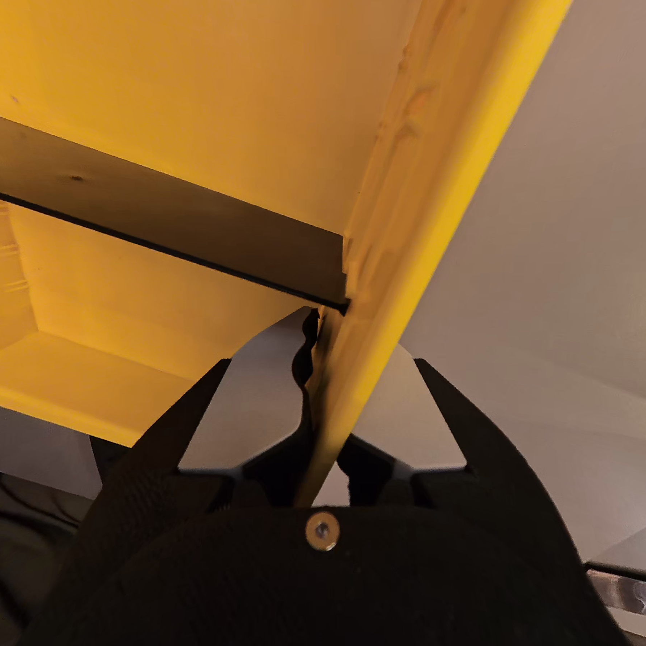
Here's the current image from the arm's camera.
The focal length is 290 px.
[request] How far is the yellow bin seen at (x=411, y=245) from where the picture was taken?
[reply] About 0.05 metres.
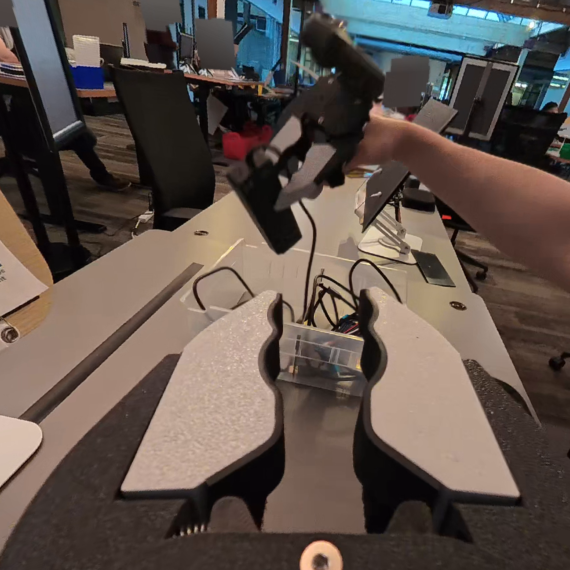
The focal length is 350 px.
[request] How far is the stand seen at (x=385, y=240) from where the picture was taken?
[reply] About 1.01 metres.
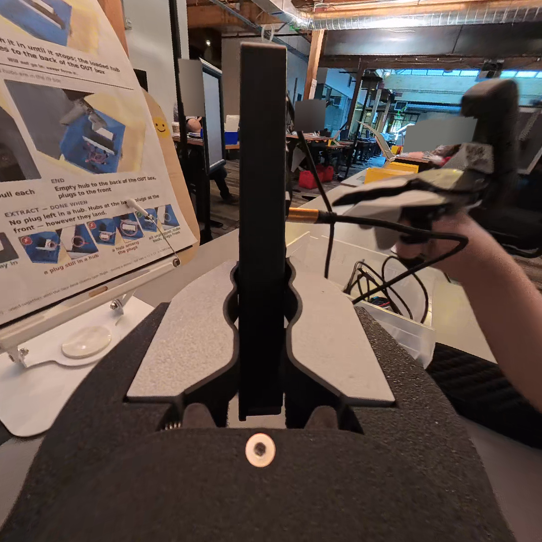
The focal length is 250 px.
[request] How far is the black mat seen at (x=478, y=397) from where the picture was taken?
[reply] About 0.35 metres.
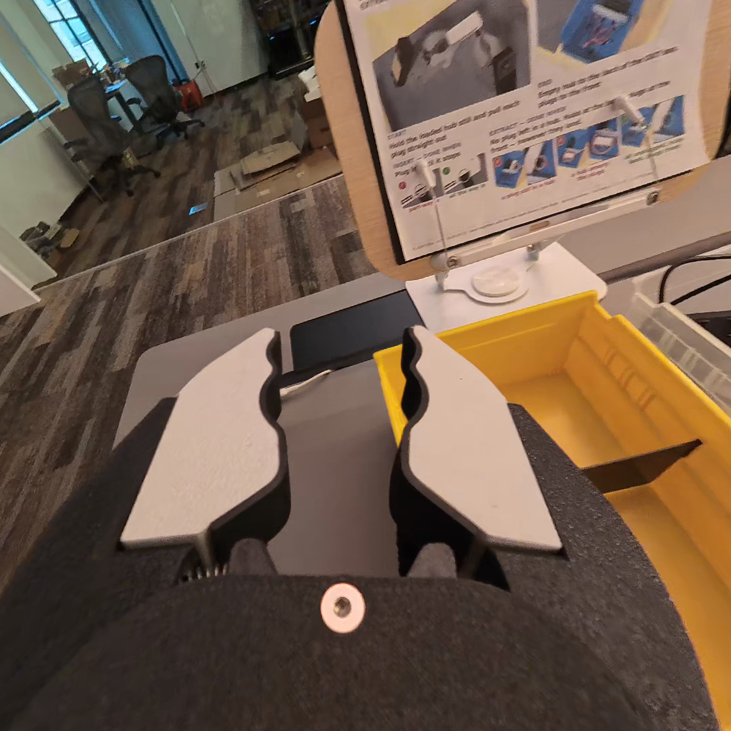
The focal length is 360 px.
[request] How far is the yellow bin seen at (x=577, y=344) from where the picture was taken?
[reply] About 0.38 metres.
